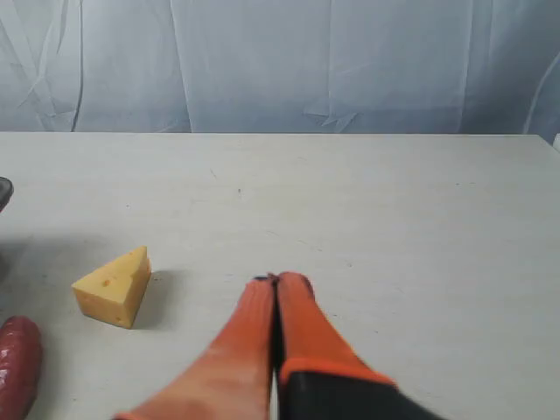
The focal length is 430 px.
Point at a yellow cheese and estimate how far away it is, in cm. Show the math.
Location: (112, 286)
Edge pixels: (106, 265), (134, 320)
Apparent span = √((134 − 106)² + (320 − 265)²) = 62 px
Physical span ≈ 5.3 cm
Depth = focal length × physical span ÷ apparent span = 430 × 5.3 ÷ 62 = 36.8 cm
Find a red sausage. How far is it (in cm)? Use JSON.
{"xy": [17, 367], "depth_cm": 29.5}
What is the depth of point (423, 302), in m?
0.379
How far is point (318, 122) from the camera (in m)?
0.775
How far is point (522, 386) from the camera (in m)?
0.308
